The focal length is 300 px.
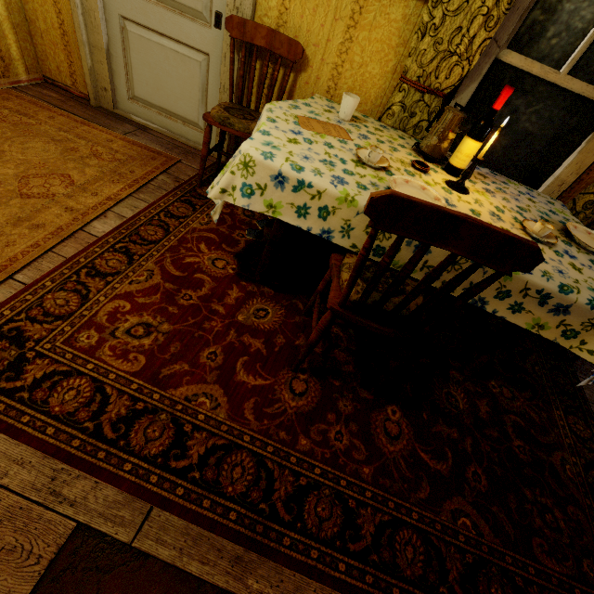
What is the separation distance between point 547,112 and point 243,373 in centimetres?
262

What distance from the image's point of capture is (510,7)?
165 cm

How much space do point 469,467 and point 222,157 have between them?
3092mm

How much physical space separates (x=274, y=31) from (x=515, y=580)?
3.31 meters

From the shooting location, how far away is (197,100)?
267cm

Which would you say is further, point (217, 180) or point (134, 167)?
point (134, 167)

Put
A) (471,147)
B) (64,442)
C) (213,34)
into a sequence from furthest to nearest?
(213,34), (471,147), (64,442)

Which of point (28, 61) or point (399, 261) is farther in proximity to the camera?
point (28, 61)

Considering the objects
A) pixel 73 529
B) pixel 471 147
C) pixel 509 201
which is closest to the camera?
pixel 73 529

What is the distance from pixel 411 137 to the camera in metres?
2.13

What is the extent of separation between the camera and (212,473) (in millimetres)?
1220

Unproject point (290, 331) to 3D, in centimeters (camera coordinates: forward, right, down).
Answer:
(180, -4, 21)

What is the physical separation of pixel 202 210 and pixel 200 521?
6.48 ft

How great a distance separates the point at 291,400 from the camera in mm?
1520

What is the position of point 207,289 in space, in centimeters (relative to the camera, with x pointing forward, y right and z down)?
(183, -55, -5)

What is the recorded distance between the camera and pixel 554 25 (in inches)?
69.6

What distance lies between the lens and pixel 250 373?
155 centimetres

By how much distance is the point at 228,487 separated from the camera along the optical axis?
1.21 meters

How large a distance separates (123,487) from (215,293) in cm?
103

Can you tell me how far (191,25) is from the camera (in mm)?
2314

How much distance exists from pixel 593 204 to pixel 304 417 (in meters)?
2.46

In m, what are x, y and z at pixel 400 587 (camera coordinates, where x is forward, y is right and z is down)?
(1.15, 0.40, 1.13)

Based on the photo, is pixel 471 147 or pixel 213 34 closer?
pixel 471 147
